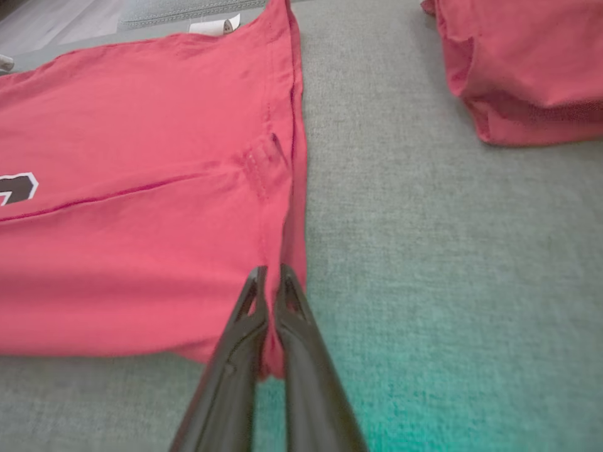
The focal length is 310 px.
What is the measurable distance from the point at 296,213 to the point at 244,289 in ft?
0.14

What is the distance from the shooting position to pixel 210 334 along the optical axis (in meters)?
0.10

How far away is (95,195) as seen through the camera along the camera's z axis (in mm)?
135

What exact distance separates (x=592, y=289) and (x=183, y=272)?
0.14 meters

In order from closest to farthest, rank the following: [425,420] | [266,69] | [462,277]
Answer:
1. [425,420]
2. [462,277]
3. [266,69]

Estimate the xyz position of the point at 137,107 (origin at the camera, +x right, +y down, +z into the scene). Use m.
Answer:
(-0.098, -0.072, 0.182)

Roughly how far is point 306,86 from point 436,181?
0.309ft

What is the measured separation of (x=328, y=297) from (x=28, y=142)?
7.93 inches

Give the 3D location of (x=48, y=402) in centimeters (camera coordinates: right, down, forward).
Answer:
(-9.3, 6.5, 9.8)

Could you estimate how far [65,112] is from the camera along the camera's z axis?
0.615ft

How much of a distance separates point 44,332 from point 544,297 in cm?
17.7

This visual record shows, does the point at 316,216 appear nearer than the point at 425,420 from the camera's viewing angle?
No

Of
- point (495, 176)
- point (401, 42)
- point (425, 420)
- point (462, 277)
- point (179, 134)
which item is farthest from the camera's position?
point (401, 42)

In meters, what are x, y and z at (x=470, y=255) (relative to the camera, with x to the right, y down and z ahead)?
(0.061, 0.011, 0.118)

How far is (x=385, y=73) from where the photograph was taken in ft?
0.61

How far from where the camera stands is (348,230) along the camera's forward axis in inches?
4.98

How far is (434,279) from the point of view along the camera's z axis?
0.373 feet

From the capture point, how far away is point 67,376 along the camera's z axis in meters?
0.10

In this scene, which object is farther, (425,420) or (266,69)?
(266,69)

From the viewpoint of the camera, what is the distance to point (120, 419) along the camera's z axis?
95 millimetres

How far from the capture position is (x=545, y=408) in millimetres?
92

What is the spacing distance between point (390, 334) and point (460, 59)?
12.9 centimetres

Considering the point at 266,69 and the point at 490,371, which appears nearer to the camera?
the point at 490,371
